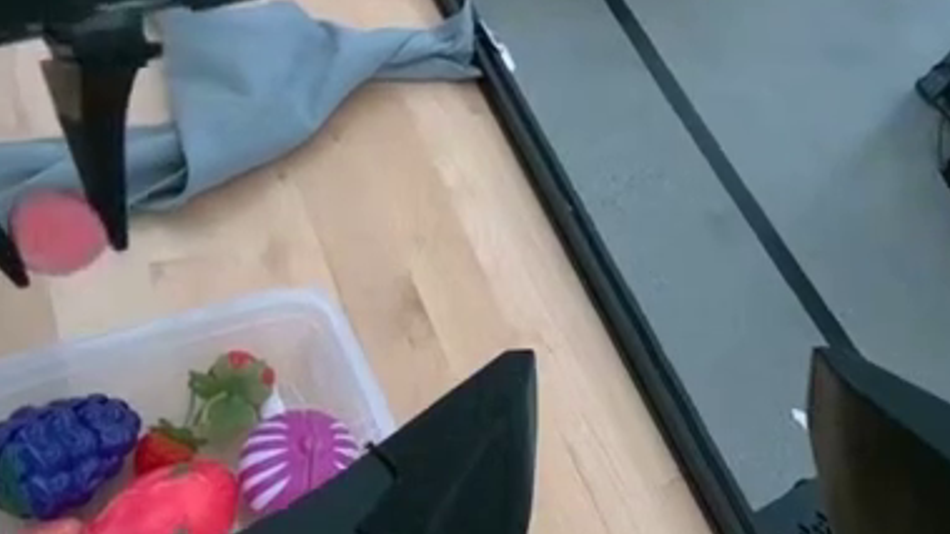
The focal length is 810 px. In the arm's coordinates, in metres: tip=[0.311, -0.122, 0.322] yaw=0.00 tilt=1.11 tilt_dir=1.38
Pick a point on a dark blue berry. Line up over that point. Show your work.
Dark blue berry: pixel (58, 450)
Where the gripper would land: below the picture
Gap right in the picture ~ -0.139 m
Gap up in the picture ~ 0.095 m
Picture right, in the arm's axes = (cos(yaw), sin(yaw)) = (cos(0.00), sin(0.00)) = (1.000, 0.000)
Picture up, in the arm's axes = (-sin(yaw), cos(yaw)) = (0.000, 1.000)
Move = gap right * picture right + gap up * picture up = -0.139 * (1.000, 0.000) + 0.095 * (0.000, 1.000) = (-0.139, 0.095) m
New position = tip + move = (0.311, -0.122) + (-0.139, 0.095) = (0.172, -0.027) m
Length of the move = sqrt((-0.139)**2 + 0.095**2) = 0.168 m
Lined up already (within 0.02 m)? 0.168 >= 0.02, so no
